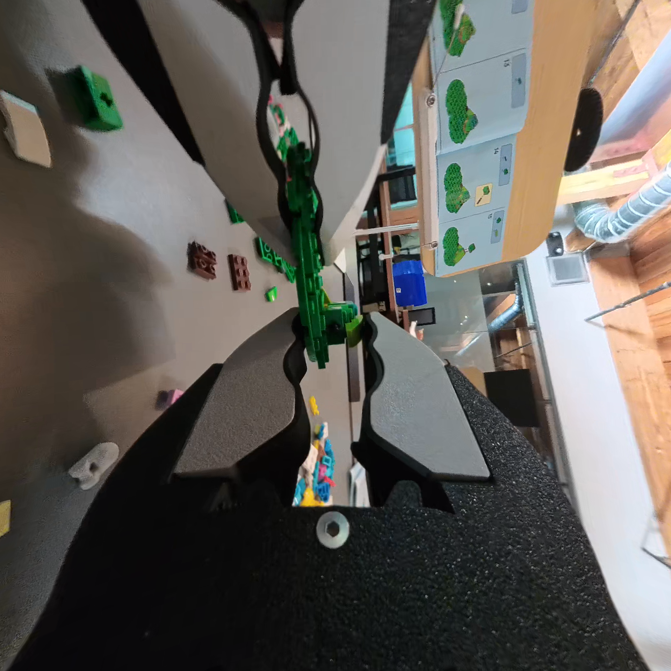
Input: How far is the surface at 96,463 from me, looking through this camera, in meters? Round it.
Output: Somewhere near 0.10 m.
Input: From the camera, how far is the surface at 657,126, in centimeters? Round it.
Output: Looks like 216 cm.
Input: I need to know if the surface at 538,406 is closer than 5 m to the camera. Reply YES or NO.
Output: YES
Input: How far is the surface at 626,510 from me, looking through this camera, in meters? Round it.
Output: 2.94 m, roughly.
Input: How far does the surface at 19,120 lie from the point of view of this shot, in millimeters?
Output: It's 83 mm away.
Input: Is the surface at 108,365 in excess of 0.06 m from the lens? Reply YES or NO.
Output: YES
